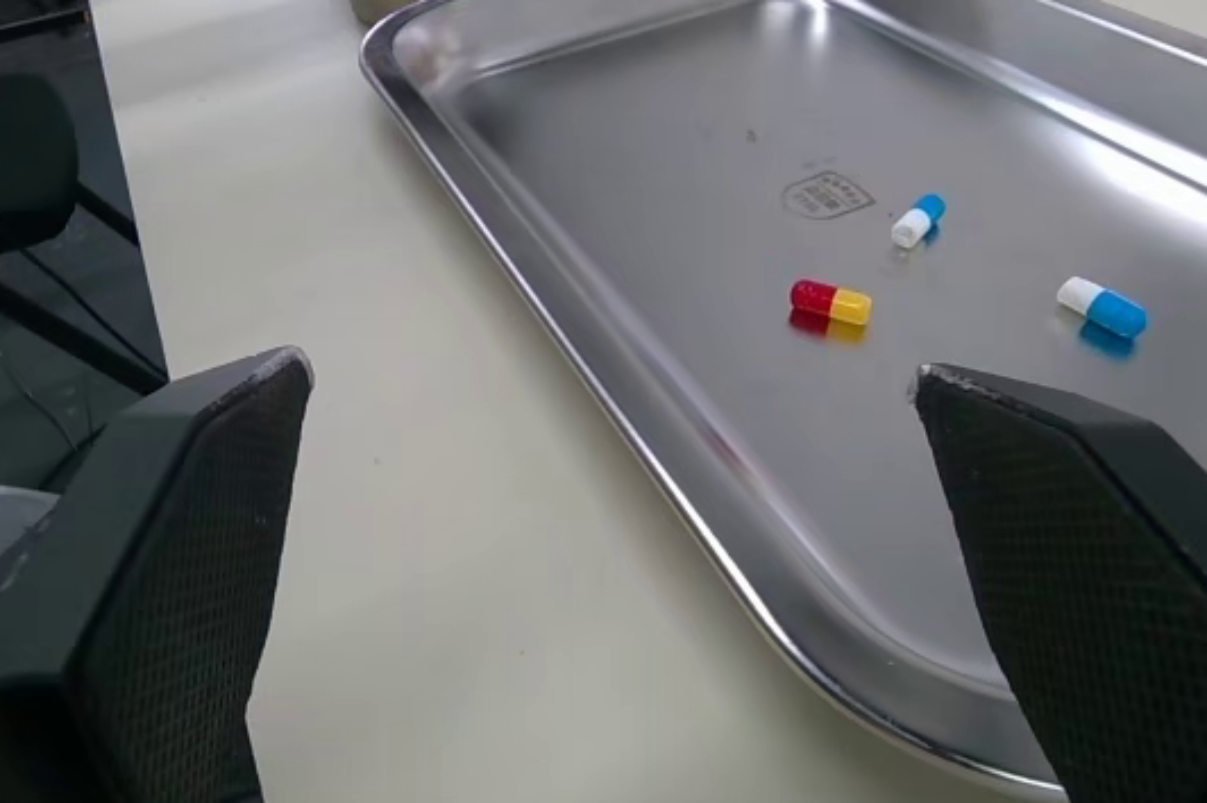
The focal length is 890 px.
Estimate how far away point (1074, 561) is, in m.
0.073
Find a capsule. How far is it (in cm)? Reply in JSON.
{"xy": [822, 298], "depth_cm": 20.7}
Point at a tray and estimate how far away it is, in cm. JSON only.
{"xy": [674, 128], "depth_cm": 28.5}
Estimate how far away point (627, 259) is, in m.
0.236
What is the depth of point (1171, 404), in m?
0.181
